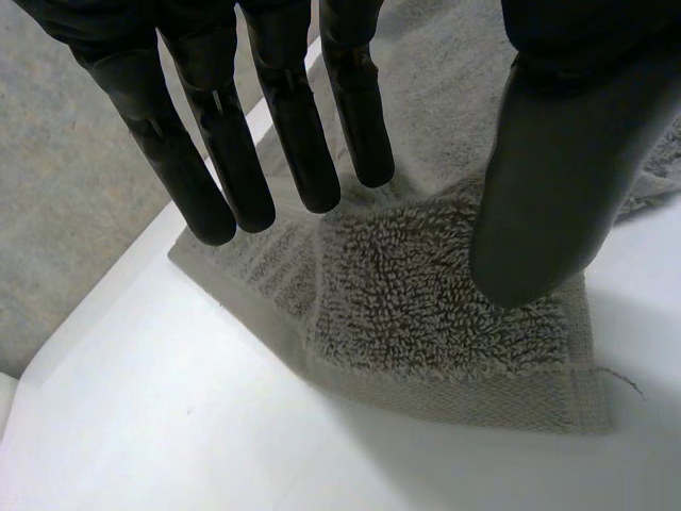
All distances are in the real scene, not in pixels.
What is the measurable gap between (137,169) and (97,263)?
0.14m

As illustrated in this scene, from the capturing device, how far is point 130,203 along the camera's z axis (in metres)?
0.59

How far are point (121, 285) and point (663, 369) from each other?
0.52 m

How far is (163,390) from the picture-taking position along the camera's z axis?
0.912ft

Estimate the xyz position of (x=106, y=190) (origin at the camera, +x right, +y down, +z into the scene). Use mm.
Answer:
(-324, -95, 573)

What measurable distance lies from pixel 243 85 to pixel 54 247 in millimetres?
350

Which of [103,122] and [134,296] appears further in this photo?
[103,122]

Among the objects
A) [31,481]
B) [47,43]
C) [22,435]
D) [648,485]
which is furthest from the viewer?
[47,43]

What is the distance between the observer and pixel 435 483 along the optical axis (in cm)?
14.1

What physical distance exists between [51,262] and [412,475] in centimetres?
59.3

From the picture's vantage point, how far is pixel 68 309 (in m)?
0.58

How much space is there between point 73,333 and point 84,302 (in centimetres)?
7.7

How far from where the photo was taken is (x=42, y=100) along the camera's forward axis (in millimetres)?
516

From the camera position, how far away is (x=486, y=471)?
134 millimetres

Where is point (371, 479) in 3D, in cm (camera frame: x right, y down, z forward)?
(1.1, 8.2, 15.4)

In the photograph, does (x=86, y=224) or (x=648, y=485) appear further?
(x=86, y=224)

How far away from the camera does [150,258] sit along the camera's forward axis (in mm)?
486

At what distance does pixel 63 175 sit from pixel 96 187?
0.04 meters

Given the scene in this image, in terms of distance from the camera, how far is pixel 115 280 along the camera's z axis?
533 millimetres

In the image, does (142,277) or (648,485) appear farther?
(142,277)

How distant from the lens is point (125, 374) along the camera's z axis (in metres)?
0.33

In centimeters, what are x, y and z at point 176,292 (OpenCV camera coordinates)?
(-14.5, 2.9, 36.5)

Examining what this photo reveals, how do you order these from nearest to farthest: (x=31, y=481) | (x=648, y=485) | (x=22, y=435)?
1. (x=648, y=485)
2. (x=31, y=481)
3. (x=22, y=435)
